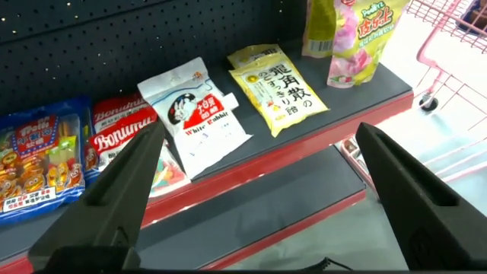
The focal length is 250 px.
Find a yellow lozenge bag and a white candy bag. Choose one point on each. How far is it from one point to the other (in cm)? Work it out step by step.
Yellow lozenge bag: at (284, 100), depth ≈ 50.4 cm
White candy bag: at (181, 93), depth ≈ 49.1 cm
Offset across the image ≈ 20.5 cm
Depth offset = 50.4 − 49.1 = 1.3 cm
Straight-line distance = √(offset across the image² + depth offset²) = √(20.5² + 1.3²) = 20.5 cm
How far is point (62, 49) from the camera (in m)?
0.460
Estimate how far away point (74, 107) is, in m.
0.509
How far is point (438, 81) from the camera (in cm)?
101.4
